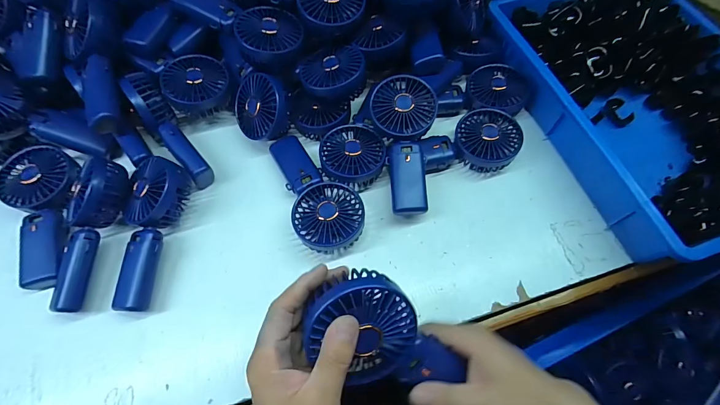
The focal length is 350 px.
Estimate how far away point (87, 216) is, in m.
0.386
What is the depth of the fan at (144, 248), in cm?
41.5
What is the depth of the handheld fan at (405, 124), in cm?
45.1
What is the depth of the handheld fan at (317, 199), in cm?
45.2
